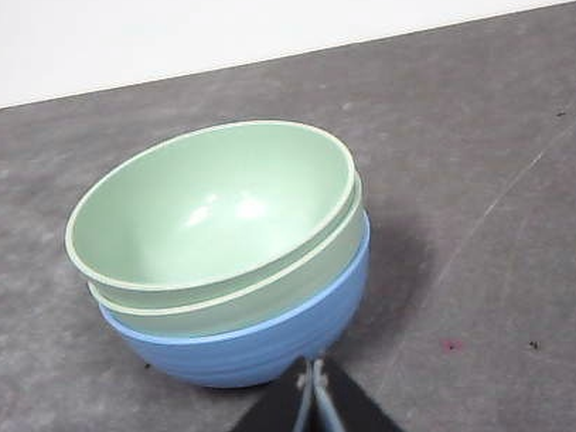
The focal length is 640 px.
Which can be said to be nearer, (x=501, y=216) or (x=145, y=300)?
(x=145, y=300)

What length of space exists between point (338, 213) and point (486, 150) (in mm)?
222

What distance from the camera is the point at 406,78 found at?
0.61 metres

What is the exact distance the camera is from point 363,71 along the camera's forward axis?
0.66 meters

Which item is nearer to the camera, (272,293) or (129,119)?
(272,293)

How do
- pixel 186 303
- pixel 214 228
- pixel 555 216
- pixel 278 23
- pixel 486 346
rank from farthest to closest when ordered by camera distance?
pixel 278 23
pixel 214 228
pixel 555 216
pixel 486 346
pixel 186 303

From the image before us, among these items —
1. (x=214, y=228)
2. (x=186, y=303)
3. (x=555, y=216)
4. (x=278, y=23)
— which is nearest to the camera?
(x=186, y=303)

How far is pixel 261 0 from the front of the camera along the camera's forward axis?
734mm

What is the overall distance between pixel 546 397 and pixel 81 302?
0.28 meters

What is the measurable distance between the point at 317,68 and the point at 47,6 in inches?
12.96

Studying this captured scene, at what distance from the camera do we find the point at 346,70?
2.213 ft

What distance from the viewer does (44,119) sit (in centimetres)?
77.2

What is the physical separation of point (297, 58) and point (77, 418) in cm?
52.6

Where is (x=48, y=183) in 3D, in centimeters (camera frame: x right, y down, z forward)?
(-21.8, -2.9, 59.7)

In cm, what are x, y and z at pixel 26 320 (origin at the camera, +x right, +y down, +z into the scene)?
(-16.3, 6.6, 40.4)

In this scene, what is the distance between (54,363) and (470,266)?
0.776 ft

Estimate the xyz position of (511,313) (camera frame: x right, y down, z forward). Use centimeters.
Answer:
(10.9, 4.7, 30.4)

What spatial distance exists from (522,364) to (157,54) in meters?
0.63

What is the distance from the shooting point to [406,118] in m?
0.53

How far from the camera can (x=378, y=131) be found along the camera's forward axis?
52.2 centimetres

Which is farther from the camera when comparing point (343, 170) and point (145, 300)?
point (343, 170)

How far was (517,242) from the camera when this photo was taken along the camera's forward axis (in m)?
0.35

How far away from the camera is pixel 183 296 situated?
9.84 inches
